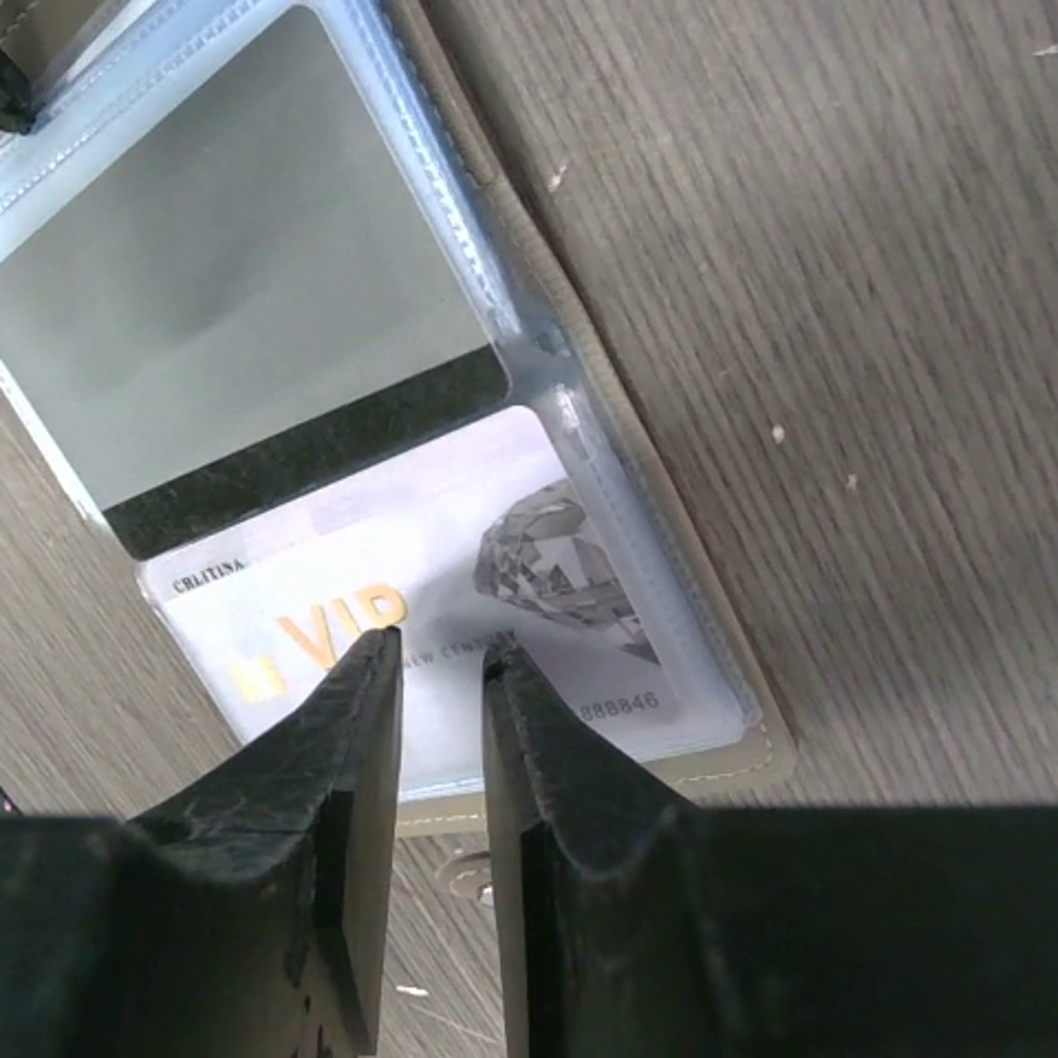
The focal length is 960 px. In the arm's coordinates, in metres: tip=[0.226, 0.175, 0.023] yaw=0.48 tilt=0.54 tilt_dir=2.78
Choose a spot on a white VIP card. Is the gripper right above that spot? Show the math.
White VIP card: pixel (446, 549)
Spot straight below the gripper: (446, 645)
Error right in the picture ~ 0.001 m
Error up in the picture ~ 0.017 m
Picture right, in the arm's axes = (cos(yaw), sin(yaw)) = (cos(0.48), sin(0.48)) = (0.887, 0.462)
Picture up, in the arm's axes = (-sin(yaw), cos(yaw)) = (-0.462, 0.887)
Move = error right * picture right + error up * picture up = 0.001 * (0.887, 0.462) + 0.017 * (-0.462, 0.887) = (-0.007, 0.016) m
Goal = tip + move = (0.226, 0.175) + (-0.007, 0.016) = (0.219, 0.191) m
Distance to move = sqrt((-0.007)**2 + 0.016**2) = 0.017 m
Lined up (within 0.02 m)? 0.017 < 0.02, so yes
